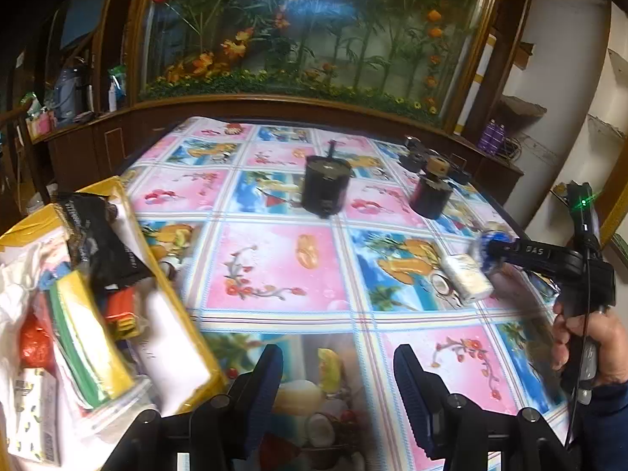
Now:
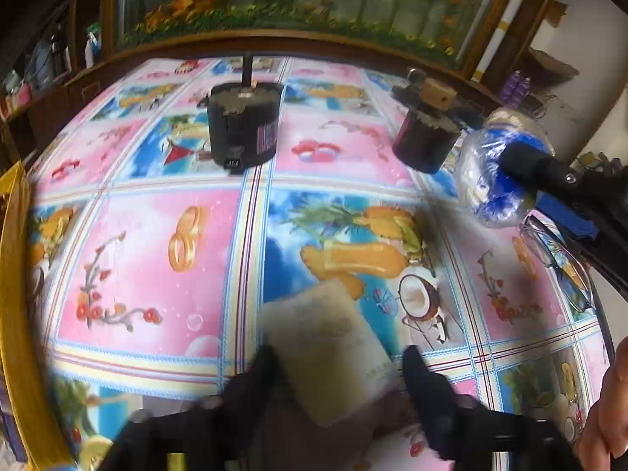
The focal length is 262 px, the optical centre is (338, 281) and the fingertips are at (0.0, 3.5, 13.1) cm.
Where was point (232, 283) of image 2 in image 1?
[345, 275]
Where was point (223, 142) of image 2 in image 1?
[316, 196]
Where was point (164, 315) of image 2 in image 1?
[307, 291]
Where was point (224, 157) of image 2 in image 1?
[320, 206]
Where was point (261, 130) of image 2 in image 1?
[341, 191]
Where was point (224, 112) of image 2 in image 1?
[324, 177]
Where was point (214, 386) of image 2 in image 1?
[349, 324]
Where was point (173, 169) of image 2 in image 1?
[276, 210]
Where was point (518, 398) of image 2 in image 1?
[512, 340]
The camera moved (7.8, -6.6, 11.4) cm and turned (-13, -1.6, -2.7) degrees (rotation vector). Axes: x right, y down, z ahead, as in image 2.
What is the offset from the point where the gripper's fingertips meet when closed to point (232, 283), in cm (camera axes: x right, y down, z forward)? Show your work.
Same point in image 1: (345, 275)
Lens distortion: small
Corrected for the turn = (345, 275) rotated by (13, 1.6, 2.7) degrees = (354, 215)
Parallax in x = 354 − 232 = 122 px
Pixels from centre = 354 − 338 = 16 px
Depth = (focal length × move right − pixels from centre × move ahead) ÷ parallax = (262 × 7.8 − 16 × 11.4) ÷ 122 = (2043.6 − 182.4) ÷ 122 = 1861.2 ÷ 122 = 15.3 cm
Right of the camera ≈ -6.5 cm
Down from the camera ≈ 0.1 cm
From the fingertips = (right, down, depth) − fingertips = (-6.5, 0.1, 15.3) − (0.0, 3.5, 13.1) = (-6.5, -3.4, 2.2) cm
Between the fingers? no
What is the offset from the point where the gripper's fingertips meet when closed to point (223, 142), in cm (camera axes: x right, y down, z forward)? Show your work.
Same point in image 1: (316, 196)
Lens distortion: too large to triangulate
Estimated depth ≈ 16.5 cm
Right of the camera ≈ -8.8 cm
Down from the camera ≈ -10.5 cm
From the fingertips = (right, down, depth) − fingertips = (-8.8, -10.5, 16.5) − (0.0, 3.5, 13.1) = (-8.8, -14.0, 3.4) cm
Between the fingers? no
